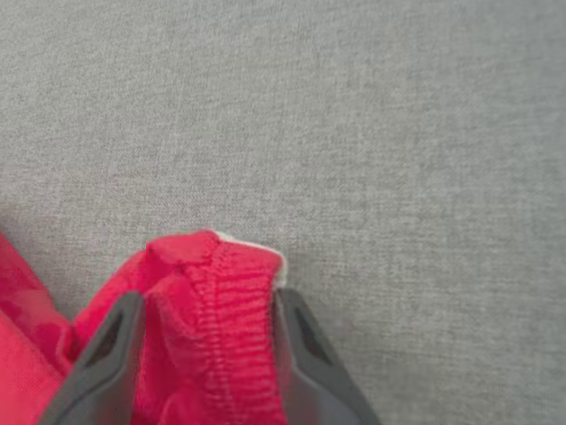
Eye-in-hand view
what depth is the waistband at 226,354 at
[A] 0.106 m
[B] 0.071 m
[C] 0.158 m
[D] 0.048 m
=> [A] 0.106 m
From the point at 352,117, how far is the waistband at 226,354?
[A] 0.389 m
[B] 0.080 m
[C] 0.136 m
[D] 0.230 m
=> [B] 0.080 m
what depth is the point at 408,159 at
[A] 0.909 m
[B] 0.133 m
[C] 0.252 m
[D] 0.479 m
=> [B] 0.133 m
